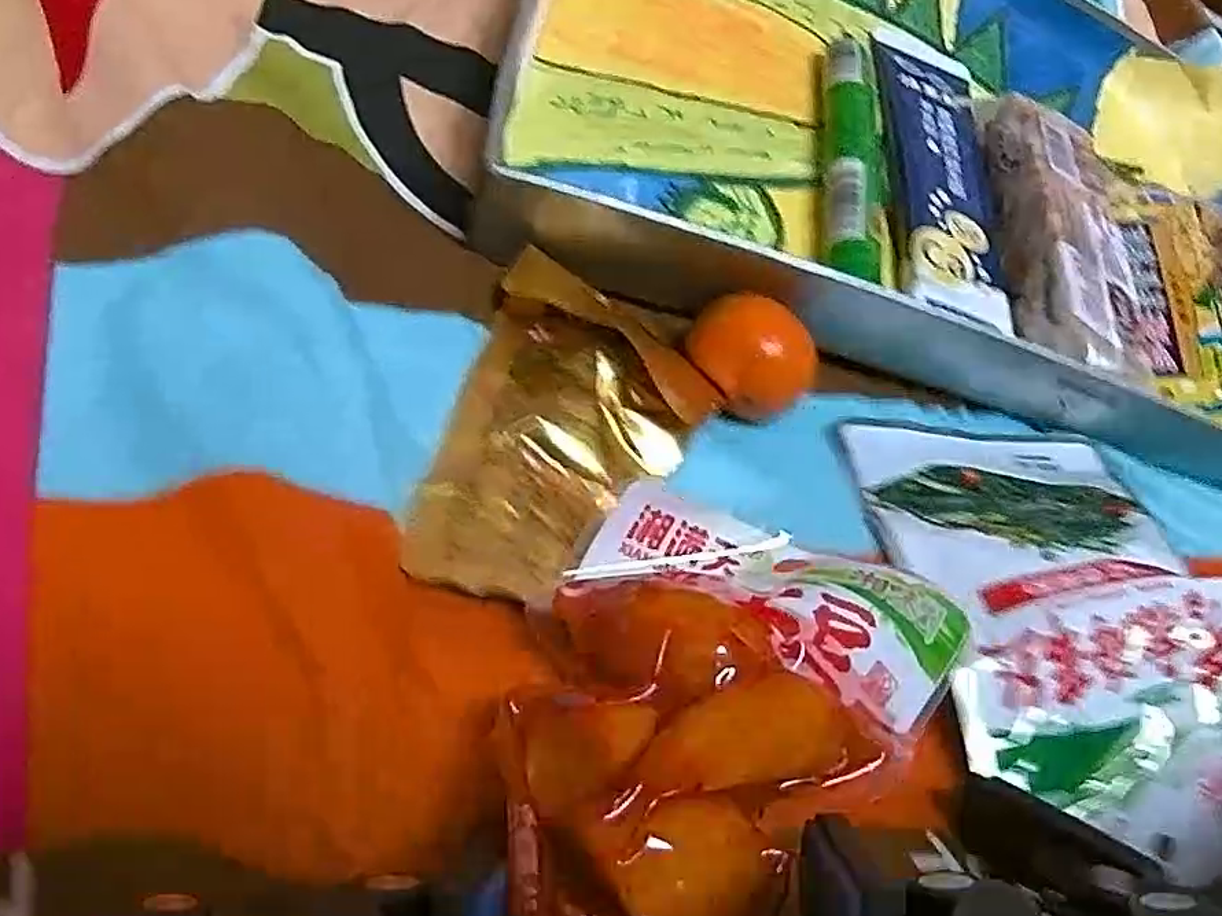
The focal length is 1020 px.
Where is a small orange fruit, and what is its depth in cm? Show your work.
Location: (750, 356)
Edge pixels: (714, 300), (794, 402)
Size in pixels = sqrt((794 - 714)**2 + (402 - 300)**2) = 130 px
True size ~ 3.3 cm
Distance from the camera = focal length * true size / size in pixels = 1020 * 3.3 / 130 = 25.9 cm
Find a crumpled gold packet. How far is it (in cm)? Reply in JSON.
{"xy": [538, 452], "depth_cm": 21.2}
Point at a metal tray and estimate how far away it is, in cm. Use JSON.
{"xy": [1007, 374], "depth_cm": 28.0}
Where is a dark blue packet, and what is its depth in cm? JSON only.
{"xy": [943, 184], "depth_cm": 32.2}
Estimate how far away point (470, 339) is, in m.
0.227
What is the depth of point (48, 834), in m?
0.123
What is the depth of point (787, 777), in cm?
14.9
